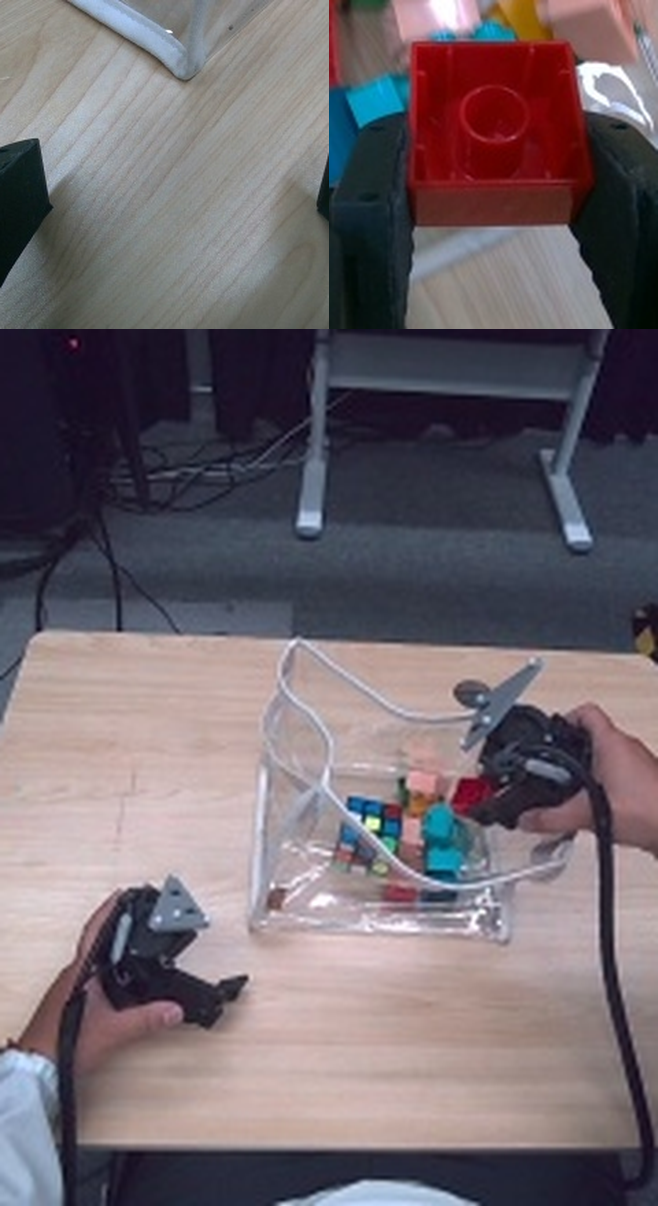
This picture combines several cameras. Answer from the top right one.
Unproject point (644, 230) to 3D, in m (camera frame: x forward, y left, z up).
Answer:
(0.070, -0.019, -0.008)

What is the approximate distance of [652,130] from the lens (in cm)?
24.9

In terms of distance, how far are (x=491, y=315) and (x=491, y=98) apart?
0.539ft

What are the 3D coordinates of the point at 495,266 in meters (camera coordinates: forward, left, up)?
(0.231, 0.000, -0.043)

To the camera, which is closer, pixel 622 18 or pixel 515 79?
pixel 515 79

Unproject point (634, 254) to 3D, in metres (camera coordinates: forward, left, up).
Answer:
(0.071, -0.018, -0.011)

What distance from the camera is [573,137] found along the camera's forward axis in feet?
0.281

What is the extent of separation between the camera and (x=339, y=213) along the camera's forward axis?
0.066m

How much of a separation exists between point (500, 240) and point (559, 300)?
0.037 meters

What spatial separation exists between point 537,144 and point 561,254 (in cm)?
15.4

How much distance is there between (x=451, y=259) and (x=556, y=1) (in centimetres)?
11.1

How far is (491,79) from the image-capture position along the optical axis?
0.291ft

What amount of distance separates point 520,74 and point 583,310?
175 millimetres

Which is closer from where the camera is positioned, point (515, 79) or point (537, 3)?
point (515, 79)

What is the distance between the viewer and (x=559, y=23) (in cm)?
17.7

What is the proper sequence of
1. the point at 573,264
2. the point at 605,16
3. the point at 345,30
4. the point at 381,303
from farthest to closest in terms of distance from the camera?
the point at 573,264
the point at 345,30
the point at 605,16
the point at 381,303

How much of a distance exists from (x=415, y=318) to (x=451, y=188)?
0.157 m

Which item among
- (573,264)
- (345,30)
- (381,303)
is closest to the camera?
(381,303)

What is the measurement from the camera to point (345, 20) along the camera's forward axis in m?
0.211

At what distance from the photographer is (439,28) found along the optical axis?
0.617 ft

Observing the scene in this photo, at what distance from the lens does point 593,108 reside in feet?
0.791

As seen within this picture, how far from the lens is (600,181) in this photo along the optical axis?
8.2cm

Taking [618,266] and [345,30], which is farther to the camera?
[345,30]
